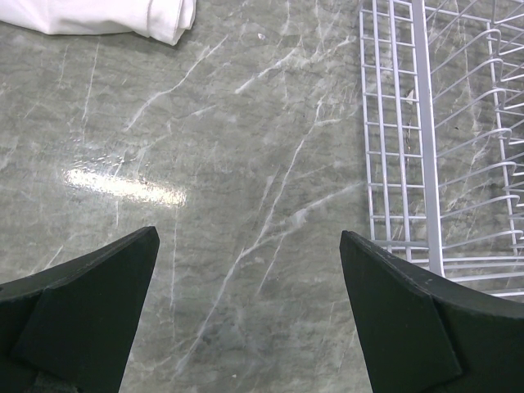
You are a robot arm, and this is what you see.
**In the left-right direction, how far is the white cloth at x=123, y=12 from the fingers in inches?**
4 inches to the left

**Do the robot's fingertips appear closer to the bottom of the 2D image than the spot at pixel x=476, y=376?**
no

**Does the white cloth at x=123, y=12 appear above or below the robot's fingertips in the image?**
above

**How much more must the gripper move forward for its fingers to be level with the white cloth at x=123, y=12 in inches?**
about 7 inches

